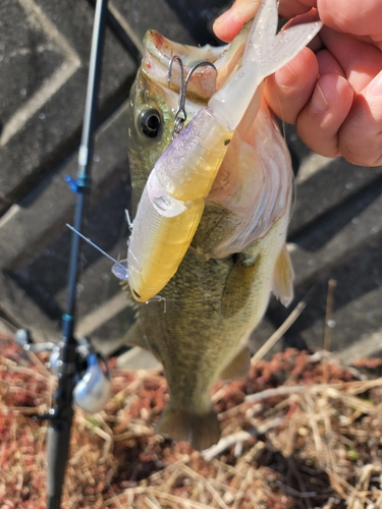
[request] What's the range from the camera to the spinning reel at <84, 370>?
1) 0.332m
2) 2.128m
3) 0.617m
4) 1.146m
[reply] 3) 0.617m
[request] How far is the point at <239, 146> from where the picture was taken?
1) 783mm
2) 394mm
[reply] 2) 394mm
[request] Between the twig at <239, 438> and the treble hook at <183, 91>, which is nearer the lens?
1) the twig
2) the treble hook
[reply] 2) the treble hook
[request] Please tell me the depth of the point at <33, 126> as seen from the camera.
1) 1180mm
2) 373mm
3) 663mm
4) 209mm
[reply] 3) 663mm
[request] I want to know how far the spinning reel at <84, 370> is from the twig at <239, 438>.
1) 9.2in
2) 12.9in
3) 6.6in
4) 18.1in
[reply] 1) 9.2in
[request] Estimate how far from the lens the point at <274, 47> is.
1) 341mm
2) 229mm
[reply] 1) 341mm
